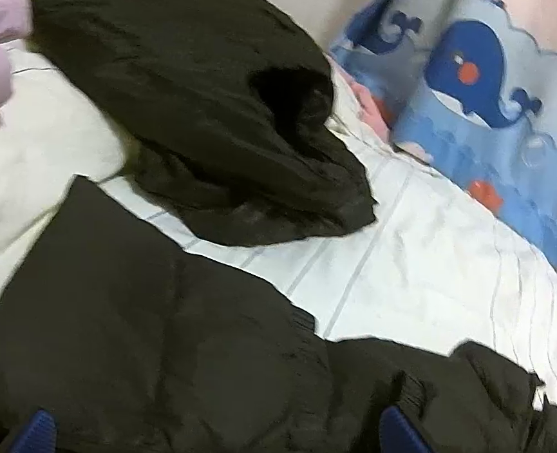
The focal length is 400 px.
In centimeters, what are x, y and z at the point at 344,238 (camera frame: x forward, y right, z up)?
(51.8, 8.7, -1.4)

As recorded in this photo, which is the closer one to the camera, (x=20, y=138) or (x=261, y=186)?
(x=20, y=138)

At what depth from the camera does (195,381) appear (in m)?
0.18

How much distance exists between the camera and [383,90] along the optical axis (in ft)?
2.92

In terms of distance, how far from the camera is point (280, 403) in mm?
196

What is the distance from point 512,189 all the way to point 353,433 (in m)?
0.81

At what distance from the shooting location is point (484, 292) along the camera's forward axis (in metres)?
0.57

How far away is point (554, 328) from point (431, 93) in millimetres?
533

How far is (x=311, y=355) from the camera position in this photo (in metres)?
0.24

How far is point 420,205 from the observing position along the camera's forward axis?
2.232 feet

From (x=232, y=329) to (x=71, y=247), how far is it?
0.329 feet

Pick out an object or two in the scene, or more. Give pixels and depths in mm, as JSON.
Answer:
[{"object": "whale-print curtain", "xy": [505, 80], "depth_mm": 744}, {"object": "black puffy jacket", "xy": [151, 357], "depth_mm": 179}]

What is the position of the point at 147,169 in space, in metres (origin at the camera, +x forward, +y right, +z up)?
(0.375, -0.126, 0.059)

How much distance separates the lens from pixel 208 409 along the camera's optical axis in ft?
0.57

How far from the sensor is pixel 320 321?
1.279ft

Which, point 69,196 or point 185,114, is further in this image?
point 185,114

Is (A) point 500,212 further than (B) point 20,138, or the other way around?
(A) point 500,212

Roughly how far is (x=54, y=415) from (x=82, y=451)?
0.02 meters
